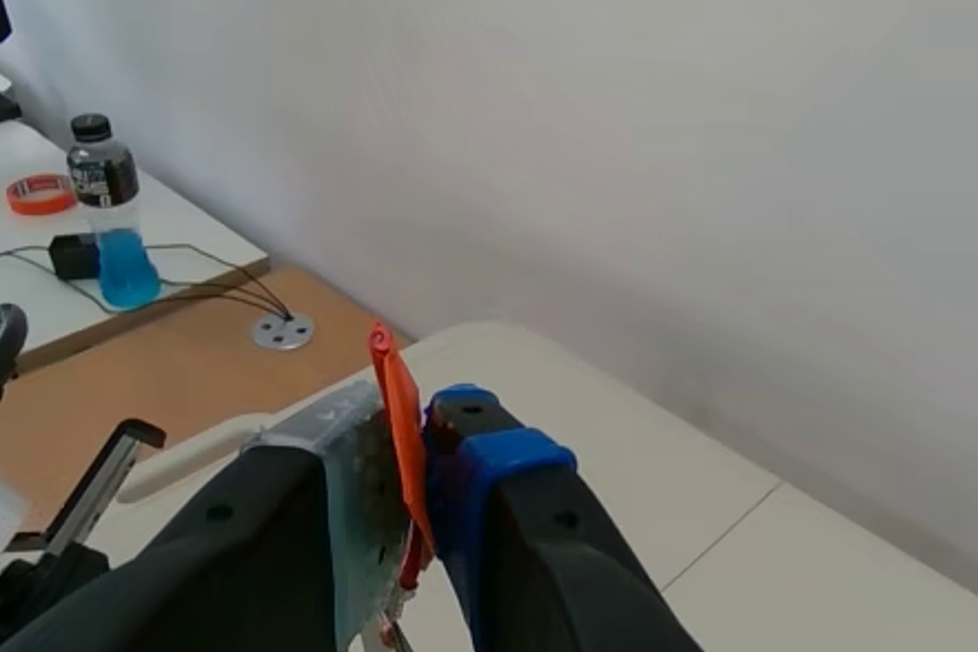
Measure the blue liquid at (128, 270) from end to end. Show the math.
True span ≈ 9.3 cm
Endpoints: (126, 228), (130, 306)
Span in pixels = √((130 − 126)² + (306 − 228)²) = 78 px
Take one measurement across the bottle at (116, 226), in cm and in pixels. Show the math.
True span ≈ 22.8 cm
Endpoints: (89, 113), (136, 304)
Span in pixels = √((136 − 89)² + (304 − 113)²) = 197 px
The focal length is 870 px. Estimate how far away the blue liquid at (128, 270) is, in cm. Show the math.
Depth = focal length × true span ÷ span in pixels = 870 × 9.3 ÷ 78 = 103.7 cm
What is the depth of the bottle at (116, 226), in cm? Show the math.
Depth = focal length × true span ÷ span in pixels = 870 × 22.8 ÷ 197 = 100.7 cm
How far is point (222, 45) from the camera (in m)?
1.045
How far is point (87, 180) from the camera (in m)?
0.942
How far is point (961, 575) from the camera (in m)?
0.661
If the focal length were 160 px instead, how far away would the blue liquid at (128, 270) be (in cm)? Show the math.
Depth = focal length × true span ÷ span in pixels = 160 × 9.3 ÷ 78 = 19.1 cm
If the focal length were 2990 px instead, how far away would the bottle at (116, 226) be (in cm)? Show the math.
Depth = focal length × true span ÷ span in pixels = 2990 × 22.8 ÷ 197 = 346.1 cm
